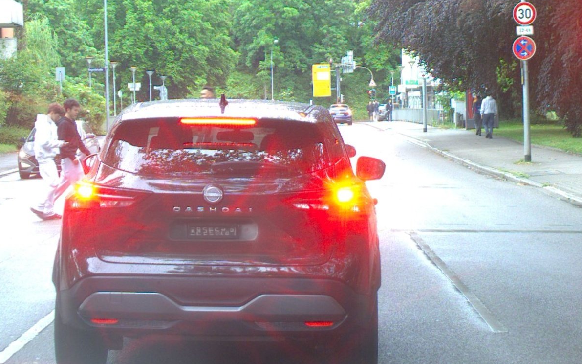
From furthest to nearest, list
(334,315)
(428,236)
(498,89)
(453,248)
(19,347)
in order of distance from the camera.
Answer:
1. (498,89)
2. (428,236)
3. (453,248)
4. (19,347)
5. (334,315)

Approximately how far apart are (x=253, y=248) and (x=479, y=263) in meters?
8.79

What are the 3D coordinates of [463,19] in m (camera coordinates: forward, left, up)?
(58.44, -6.04, 5.62)

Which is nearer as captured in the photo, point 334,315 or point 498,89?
point 334,315

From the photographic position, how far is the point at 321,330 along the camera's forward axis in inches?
348

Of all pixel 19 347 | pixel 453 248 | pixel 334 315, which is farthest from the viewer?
pixel 453 248

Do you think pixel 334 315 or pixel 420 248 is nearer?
pixel 334 315

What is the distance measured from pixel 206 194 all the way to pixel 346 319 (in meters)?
0.98

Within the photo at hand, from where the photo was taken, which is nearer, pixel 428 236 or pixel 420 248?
pixel 420 248

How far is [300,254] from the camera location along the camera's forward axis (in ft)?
28.9

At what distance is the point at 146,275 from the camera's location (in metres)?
8.82

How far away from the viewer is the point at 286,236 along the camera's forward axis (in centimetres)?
882

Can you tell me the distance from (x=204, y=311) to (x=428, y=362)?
219cm

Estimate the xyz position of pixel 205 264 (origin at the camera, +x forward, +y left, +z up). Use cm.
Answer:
(884, 45, -43)

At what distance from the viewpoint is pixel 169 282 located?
881 centimetres

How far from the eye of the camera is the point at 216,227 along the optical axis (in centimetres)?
883

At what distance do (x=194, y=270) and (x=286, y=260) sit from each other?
49 centimetres

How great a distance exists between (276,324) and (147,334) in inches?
27.2

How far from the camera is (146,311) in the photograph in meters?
8.80

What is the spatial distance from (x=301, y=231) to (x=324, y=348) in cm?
64

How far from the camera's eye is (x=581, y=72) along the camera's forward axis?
56219 mm

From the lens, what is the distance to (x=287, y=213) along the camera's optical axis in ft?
28.9

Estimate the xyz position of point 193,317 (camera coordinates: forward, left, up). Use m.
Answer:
(8.74, 0.51, -0.70)
